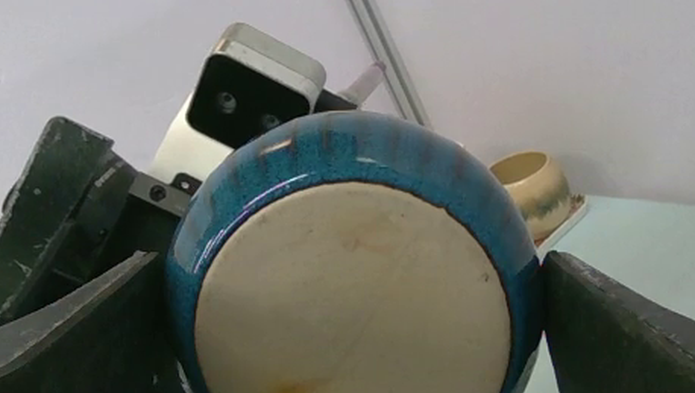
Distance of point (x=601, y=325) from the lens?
It's roughly 11.2 cm from the lens.
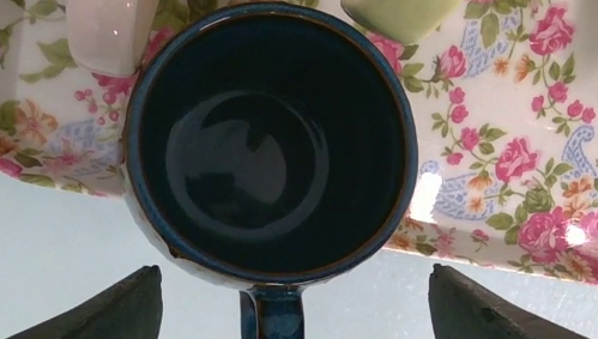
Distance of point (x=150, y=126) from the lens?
It's roughly 13.5 cm from the lens.
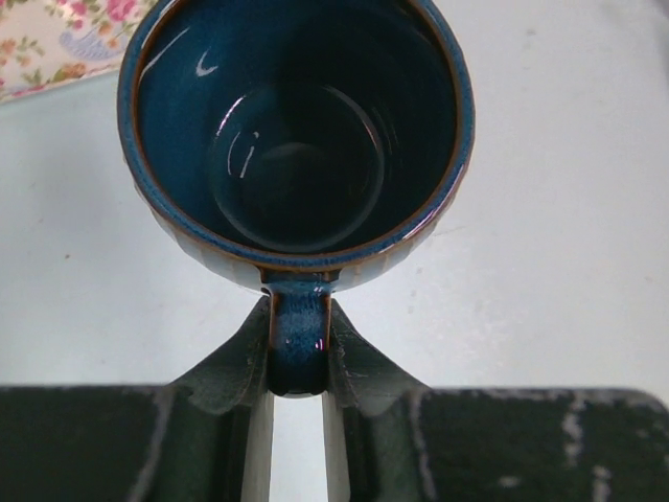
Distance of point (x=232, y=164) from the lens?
It's roughly 14.1 cm from the lens.
